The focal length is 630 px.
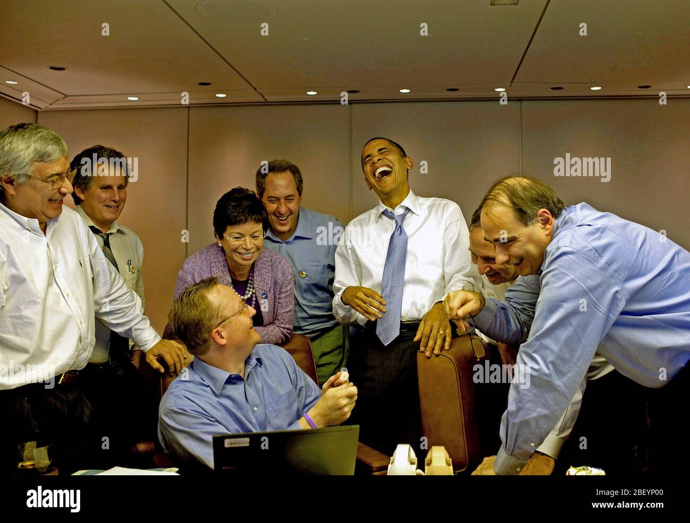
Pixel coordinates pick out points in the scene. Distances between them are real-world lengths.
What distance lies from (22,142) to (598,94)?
431 centimetres

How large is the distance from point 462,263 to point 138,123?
3.59 meters

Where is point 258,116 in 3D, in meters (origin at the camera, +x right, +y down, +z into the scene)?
(-0.73, -1.23, 5.33)

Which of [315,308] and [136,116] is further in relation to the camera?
[136,116]

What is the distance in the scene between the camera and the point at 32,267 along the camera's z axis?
96.4 inches

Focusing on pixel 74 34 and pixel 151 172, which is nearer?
pixel 74 34

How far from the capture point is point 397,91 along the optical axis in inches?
196

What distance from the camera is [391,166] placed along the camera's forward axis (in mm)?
3273

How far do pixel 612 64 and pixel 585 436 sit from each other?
10.1ft

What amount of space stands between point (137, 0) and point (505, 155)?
9.87 feet

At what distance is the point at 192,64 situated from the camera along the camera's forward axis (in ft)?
14.7

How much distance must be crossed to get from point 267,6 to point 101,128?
2.60m

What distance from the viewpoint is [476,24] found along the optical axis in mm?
3754

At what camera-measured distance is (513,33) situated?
391 centimetres

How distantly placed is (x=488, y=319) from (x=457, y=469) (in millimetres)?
753

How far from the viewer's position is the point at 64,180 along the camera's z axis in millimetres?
2506

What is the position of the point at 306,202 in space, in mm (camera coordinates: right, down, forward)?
(-330, -507, 5383)

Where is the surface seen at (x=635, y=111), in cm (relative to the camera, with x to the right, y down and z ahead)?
(236, -122, 511)

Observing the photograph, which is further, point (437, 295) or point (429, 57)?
point (429, 57)

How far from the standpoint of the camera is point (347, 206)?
5336 millimetres

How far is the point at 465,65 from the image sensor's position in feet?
14.6
